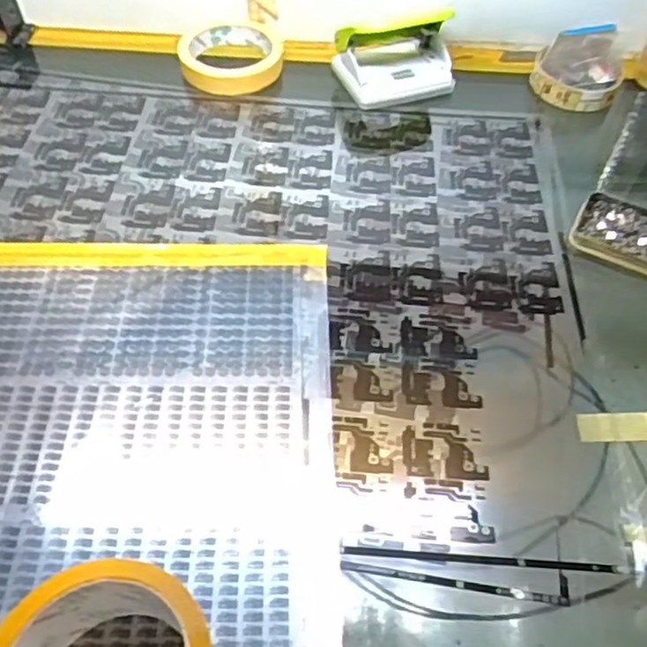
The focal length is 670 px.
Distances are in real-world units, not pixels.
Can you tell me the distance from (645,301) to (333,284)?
338 mm

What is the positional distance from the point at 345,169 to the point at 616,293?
1.011 feet

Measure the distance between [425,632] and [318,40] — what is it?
0.565 m

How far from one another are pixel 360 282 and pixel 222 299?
102mm

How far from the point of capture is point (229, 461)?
402 millimetres

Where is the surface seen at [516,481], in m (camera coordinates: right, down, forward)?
(0.168, 0.138, 0.587)

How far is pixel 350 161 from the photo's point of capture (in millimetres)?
583

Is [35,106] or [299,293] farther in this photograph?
[35,106]

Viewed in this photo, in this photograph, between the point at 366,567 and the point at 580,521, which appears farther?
the point at 580,521

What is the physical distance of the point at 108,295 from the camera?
1.562 feet

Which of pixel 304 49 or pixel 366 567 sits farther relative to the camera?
pixel 304 49

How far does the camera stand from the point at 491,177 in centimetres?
57.8

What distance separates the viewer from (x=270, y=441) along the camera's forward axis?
411 millimetres

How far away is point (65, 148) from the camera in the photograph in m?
0.580

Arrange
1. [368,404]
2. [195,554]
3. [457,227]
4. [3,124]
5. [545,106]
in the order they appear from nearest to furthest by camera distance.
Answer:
1. [195,554]
2. [368,404]
3. [457,227]
4. [3,124]
5. [545,106]

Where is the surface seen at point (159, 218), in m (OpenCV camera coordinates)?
(-0.129, -0.083, 0.530)

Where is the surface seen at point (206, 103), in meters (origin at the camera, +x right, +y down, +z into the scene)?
(-0.109, -0.205, 0.626)

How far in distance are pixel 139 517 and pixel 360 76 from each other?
1.463ft

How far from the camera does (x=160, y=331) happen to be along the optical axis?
1.514 ft

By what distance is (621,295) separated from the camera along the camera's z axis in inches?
26.29

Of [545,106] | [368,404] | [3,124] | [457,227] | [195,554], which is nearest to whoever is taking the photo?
[195,554]

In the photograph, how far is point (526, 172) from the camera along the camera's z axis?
0.586m

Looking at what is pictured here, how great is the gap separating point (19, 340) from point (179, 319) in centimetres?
10.6
